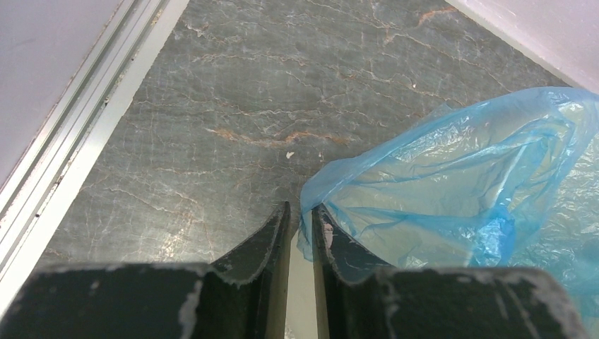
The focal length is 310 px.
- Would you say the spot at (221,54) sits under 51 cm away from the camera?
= yes
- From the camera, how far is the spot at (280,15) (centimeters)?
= 38.4
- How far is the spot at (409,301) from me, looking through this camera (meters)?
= 0.031
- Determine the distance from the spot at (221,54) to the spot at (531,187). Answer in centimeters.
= 33.8
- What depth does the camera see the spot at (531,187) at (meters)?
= 0.120
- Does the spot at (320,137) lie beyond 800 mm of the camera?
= no
